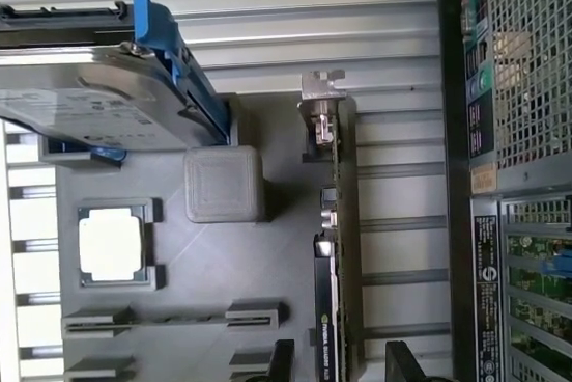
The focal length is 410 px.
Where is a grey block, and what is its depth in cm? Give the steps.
Pixel: (223, 175)
Edge pixels: (186, 186), (262, 183)
Apparent size = sqrt((262 - 186)**2 + (186 - 183)**2) = 76 px
Physical size ~ 2.9 cm
Depth = focal length * physical size / apparent size = 410 * 2.9 / 76 = 15.6 cm
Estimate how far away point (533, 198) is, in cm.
20.5
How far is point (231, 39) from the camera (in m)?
0.30
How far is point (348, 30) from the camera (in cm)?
29.9
